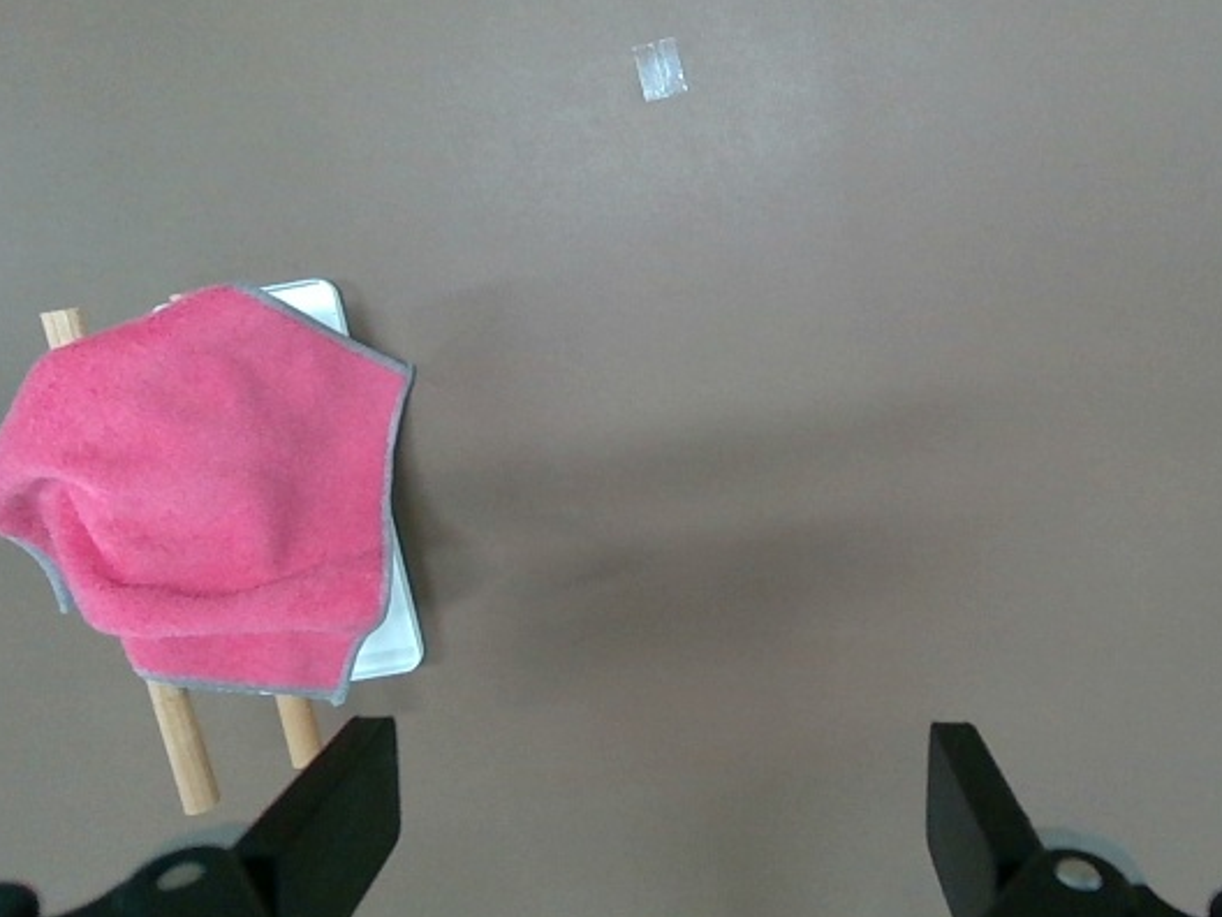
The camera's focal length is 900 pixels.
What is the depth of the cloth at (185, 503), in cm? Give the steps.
Real size ≈ 17.7 cm
Opposite edges: (167, 679), (208, 290)
Size in pixels = √((208 − 167)² + (679 − 290)²) = 391 px
Depth = focal length × real size / size in pixels = 900 × 17.7 / 391 = 40.7 cm
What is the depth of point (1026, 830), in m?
0.115
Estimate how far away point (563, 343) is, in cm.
51.5
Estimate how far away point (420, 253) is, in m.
0.504
